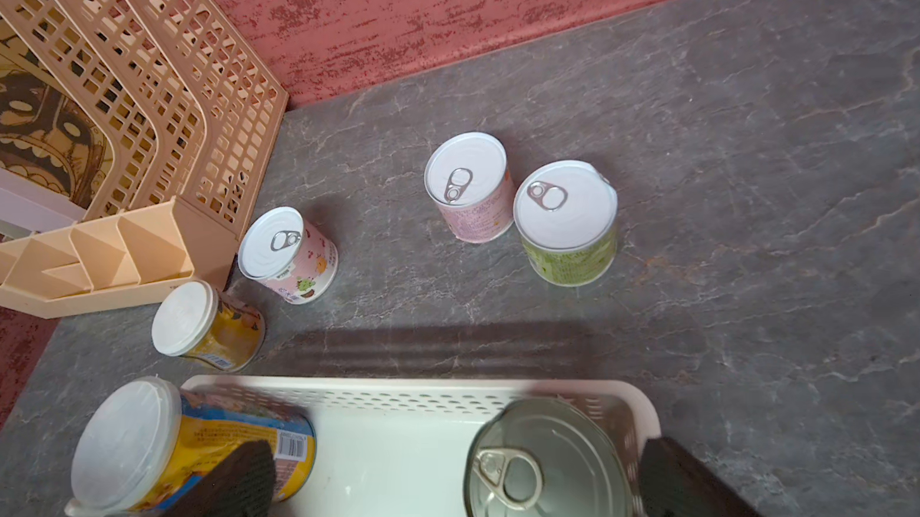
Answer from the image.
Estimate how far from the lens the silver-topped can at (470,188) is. 33.9 cm
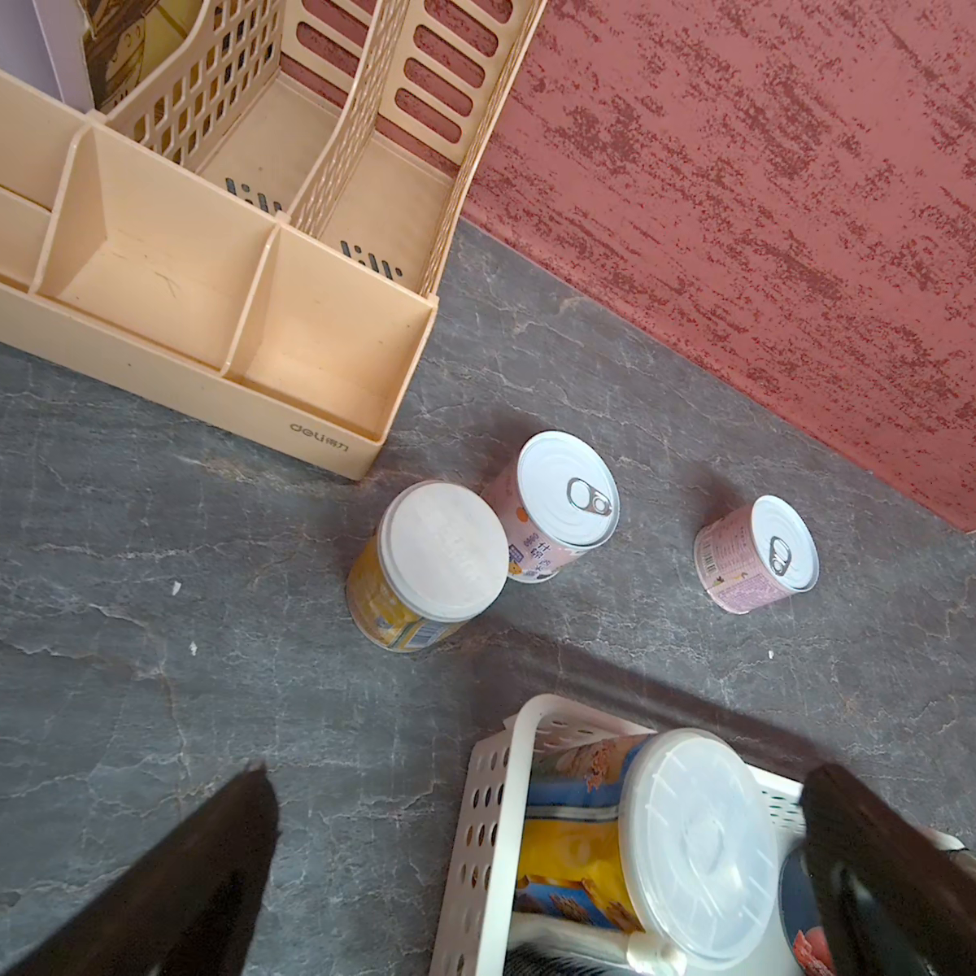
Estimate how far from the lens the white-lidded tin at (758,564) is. 41.3 cm
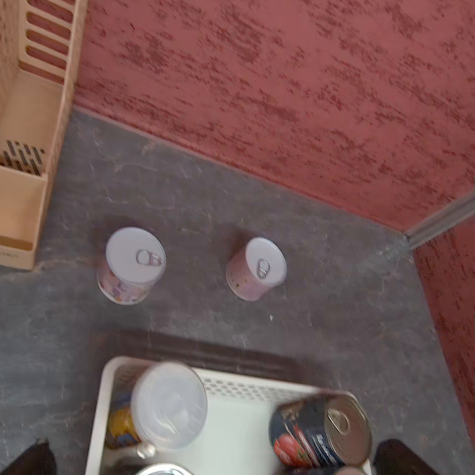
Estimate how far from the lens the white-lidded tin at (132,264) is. 41.6 cm
